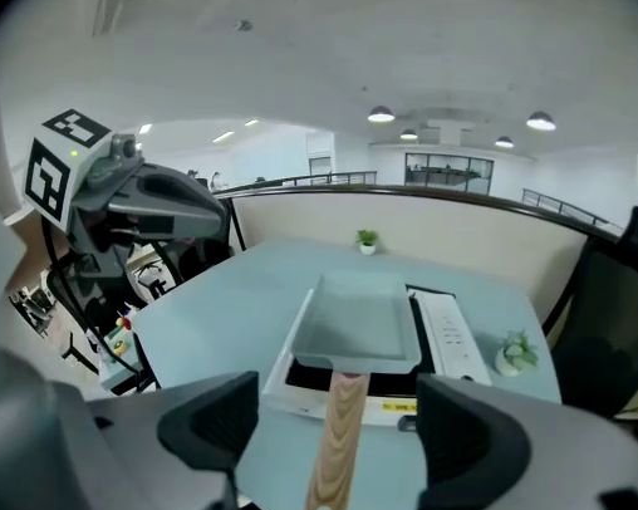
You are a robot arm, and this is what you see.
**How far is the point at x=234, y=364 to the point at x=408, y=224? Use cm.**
71.2 cm

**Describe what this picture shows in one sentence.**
A gripper's two dark jaws are near the wooden handle of a square pan resting on a white and black stove on a pale blue-green table, with small potted plants nearby and another robotic device with a marker cube on the left.

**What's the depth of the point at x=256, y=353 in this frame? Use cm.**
37.6 cm

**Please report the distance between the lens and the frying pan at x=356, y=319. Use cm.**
29.5 cm

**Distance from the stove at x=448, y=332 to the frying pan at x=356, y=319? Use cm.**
17.1 cm

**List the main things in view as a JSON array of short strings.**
["square pan", "stove", "table", "potted plants", "robot gripper", "black-and-white marker cube", "ceiling lamps", "railing"]

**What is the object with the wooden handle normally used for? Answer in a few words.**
Cooking or frying food

